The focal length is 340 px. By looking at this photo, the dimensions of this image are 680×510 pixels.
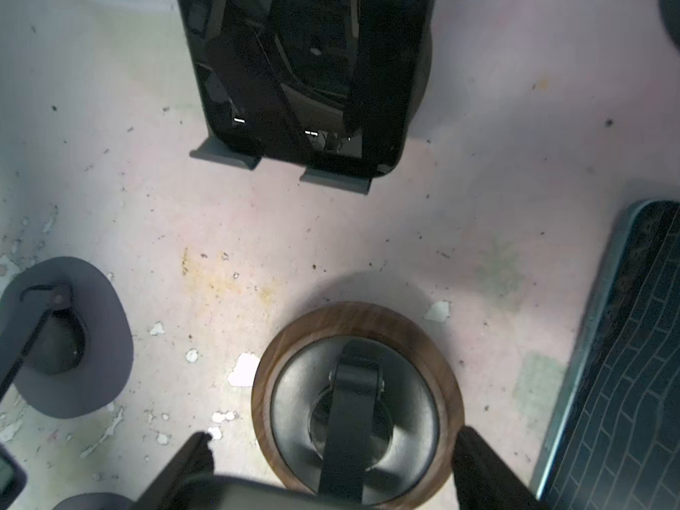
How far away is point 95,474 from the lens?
0.192 meters

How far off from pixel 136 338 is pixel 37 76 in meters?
0.143

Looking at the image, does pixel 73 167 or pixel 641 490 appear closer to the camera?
pixel 641 490

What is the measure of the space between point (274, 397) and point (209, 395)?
0.141 ft

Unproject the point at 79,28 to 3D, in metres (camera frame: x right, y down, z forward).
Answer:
(-0.137, -0.111, 0.174)

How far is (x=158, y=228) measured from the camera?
17.7 centimetres

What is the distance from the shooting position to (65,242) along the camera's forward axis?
0.602 feet

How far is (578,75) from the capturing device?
6.00 inches

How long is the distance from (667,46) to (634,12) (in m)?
0.019

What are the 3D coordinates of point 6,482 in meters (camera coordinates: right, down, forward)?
(-0.135, 0.086, 0.134)

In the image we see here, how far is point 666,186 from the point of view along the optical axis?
6.01 inches

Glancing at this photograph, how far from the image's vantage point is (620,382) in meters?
0.153

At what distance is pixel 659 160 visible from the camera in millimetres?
152

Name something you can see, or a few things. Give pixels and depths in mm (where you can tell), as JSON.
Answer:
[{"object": "phone stand", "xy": [350, 430]}, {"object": "wooden-based stand", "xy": [360, 315], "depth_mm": 158}]

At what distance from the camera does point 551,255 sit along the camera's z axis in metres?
0.159

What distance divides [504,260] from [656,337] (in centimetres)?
6.7

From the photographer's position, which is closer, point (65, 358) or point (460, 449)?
point (460, 449)
